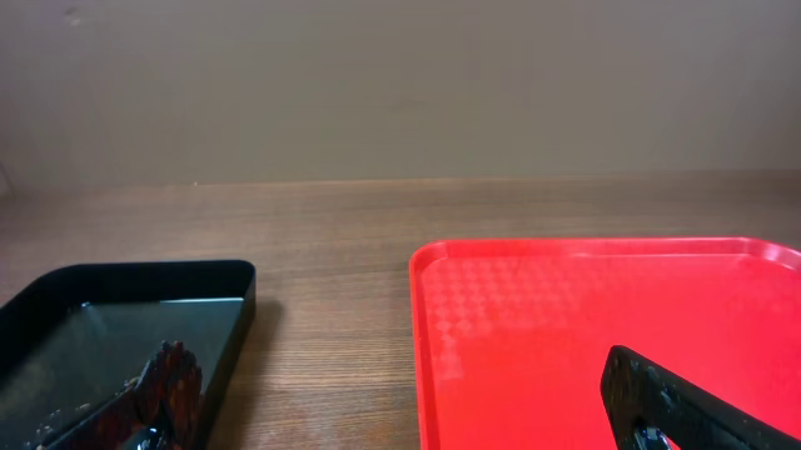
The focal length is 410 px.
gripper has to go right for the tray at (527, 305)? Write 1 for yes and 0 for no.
1
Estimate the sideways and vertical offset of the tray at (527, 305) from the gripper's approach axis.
11.5 centimetres right, 15.4 centimetres down
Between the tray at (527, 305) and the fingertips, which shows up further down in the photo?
the fingertips
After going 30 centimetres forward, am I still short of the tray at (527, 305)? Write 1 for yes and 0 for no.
0
